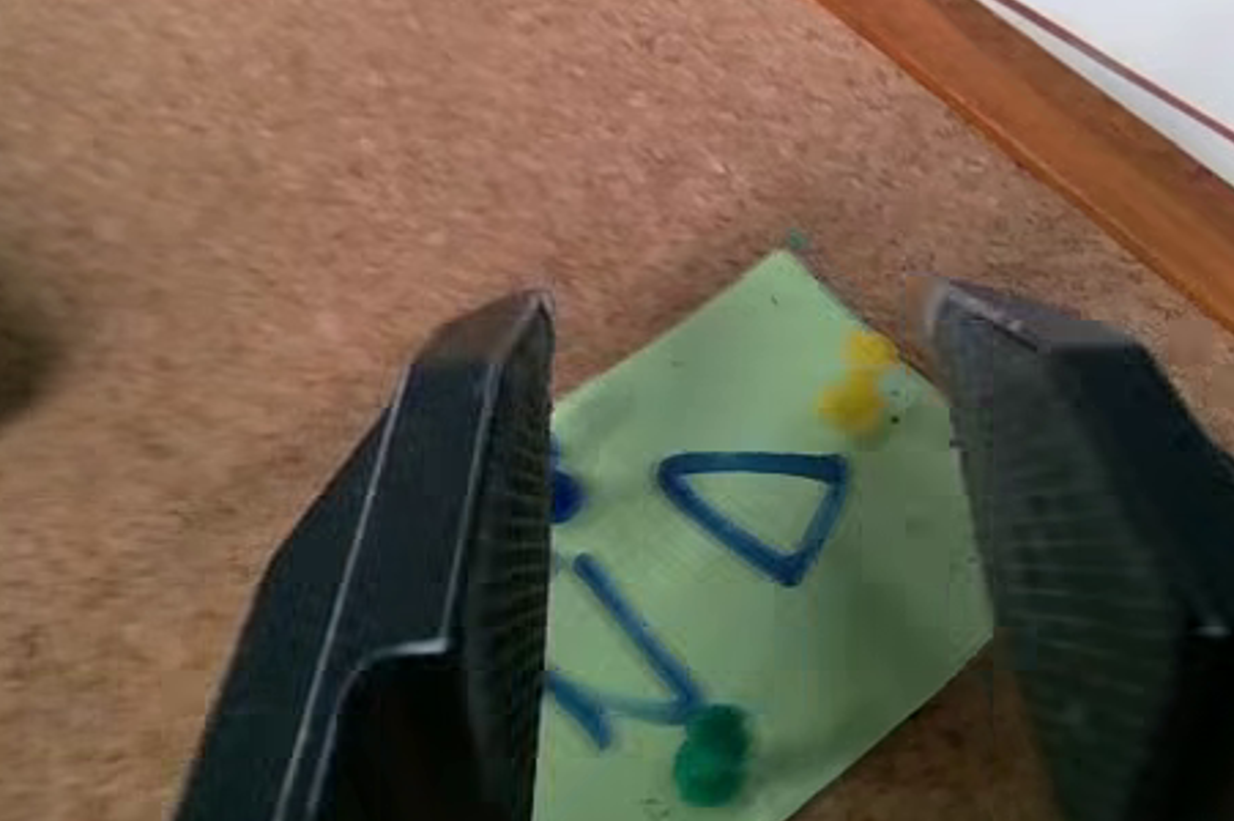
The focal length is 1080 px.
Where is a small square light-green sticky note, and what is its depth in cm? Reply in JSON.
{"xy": [827, 658], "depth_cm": 11.2}
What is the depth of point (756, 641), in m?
0.113
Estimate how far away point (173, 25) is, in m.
0.178
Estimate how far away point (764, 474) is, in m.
0.125
